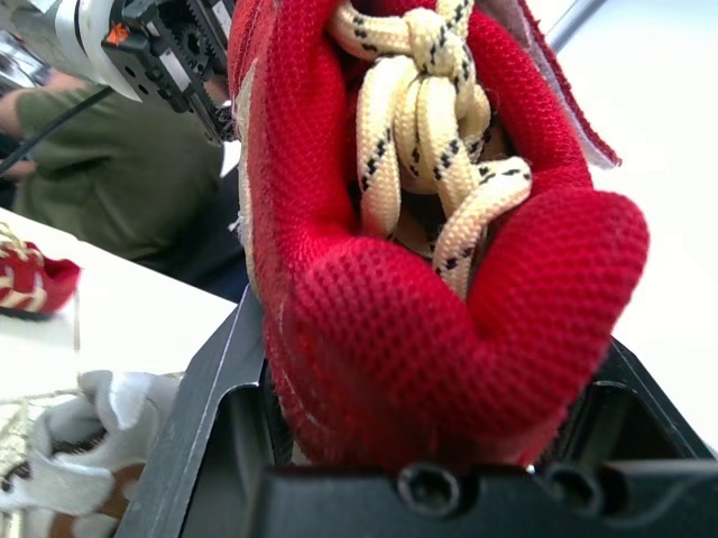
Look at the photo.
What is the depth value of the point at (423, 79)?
Around 6.1 cm.
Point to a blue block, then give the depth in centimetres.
There isn't a blue block in this view.
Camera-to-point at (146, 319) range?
The depth is 56.1 cm.
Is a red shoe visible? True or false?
True.
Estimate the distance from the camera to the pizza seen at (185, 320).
I can't find the pizza in this picture.
